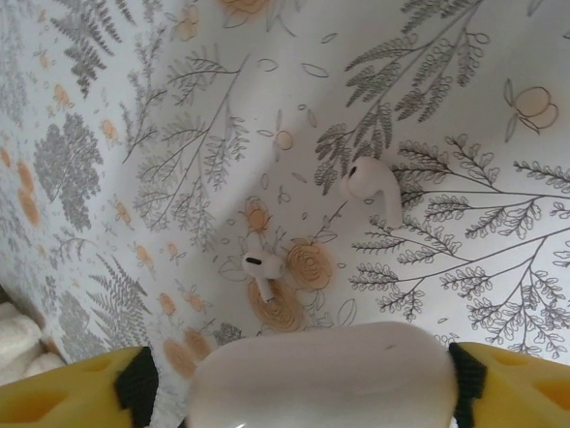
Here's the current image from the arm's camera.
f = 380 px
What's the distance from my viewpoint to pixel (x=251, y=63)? 174 millimetres
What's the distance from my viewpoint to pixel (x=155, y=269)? 291 millimetres
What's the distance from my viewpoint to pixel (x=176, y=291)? 284 millimetres
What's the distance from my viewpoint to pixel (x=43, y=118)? 315 millimetres
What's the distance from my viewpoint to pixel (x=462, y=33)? 120 millimetres
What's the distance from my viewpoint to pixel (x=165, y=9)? 193 millimetres
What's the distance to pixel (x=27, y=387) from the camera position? 72 millimetres
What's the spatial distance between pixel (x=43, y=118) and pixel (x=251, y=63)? 231 millimetres
